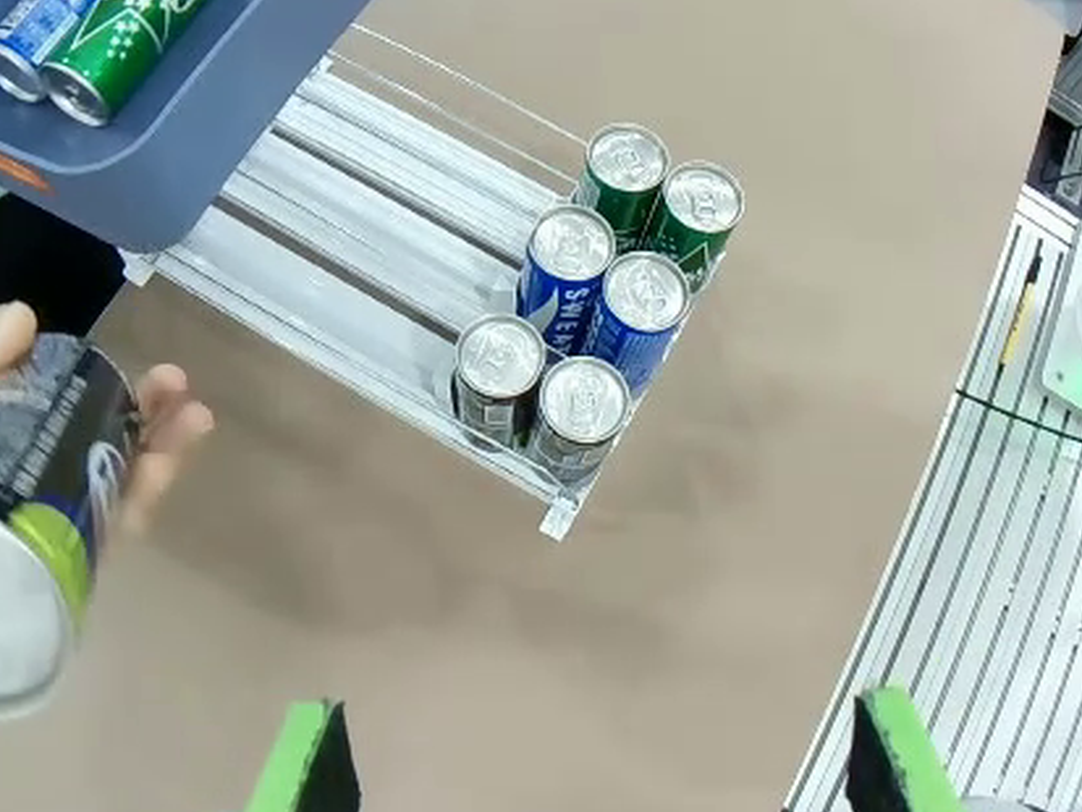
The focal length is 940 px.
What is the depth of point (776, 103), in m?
0.788
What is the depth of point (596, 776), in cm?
59.0
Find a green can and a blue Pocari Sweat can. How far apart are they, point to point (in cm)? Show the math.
Green can: pixel (700, 203), depth ~ 57.3 cm
Blue Pocari Sweat can: pixel (643, 294), depth ~ 54.4 cm
Difference in the image plane ~ 7.2 cm
Depth difference = 57.3 - 54.4 = 2.9 cm
Straight-line distance = sqrt(difference in the image plane**2 + depth difference**2) = sqrt(7.2**2 + 2.9**2) = 7.8 cm
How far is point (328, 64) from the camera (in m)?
0.726
